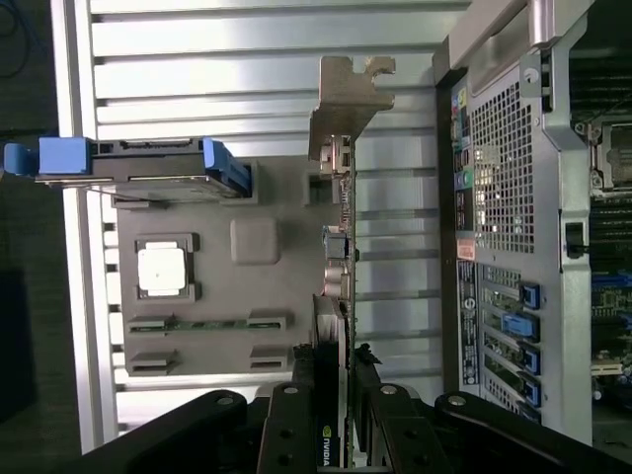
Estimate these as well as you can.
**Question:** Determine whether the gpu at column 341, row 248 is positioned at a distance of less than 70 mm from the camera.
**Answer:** no

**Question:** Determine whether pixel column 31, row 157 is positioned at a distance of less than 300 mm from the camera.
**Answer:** yes

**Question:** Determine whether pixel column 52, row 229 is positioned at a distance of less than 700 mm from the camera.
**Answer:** no

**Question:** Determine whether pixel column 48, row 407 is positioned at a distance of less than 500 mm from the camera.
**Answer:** no

